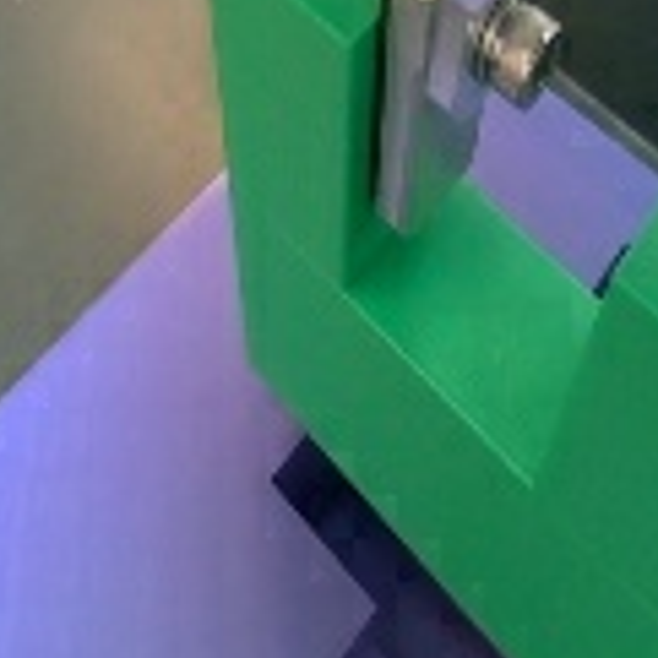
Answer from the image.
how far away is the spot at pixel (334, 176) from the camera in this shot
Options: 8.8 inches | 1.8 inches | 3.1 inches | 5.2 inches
5.2 inches
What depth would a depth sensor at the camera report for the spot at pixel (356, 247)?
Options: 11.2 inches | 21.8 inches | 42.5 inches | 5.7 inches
5.7 inches
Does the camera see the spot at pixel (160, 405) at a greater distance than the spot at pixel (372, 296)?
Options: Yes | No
Yes
